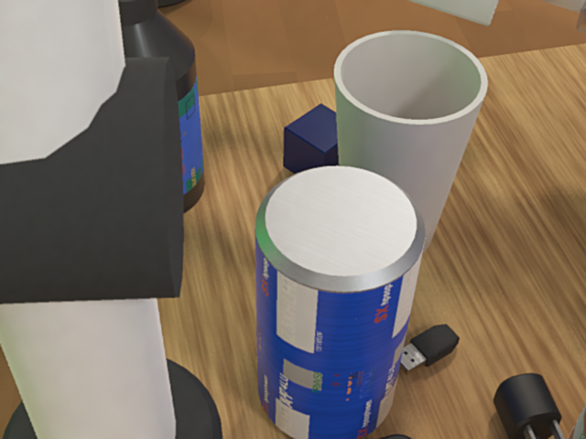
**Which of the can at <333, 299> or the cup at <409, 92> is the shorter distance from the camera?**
can

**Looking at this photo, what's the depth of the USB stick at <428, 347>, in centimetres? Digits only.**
42.5

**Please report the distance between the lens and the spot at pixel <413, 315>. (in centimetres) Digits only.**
45.0

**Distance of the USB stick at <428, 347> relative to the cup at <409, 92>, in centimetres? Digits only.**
13.5

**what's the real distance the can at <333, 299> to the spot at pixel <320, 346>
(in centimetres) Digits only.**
3.1

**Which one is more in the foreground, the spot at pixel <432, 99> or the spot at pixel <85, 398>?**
spot at pixel <85, 398>

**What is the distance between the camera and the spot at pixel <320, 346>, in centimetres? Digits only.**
33.5

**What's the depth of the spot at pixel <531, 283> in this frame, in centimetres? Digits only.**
46.6

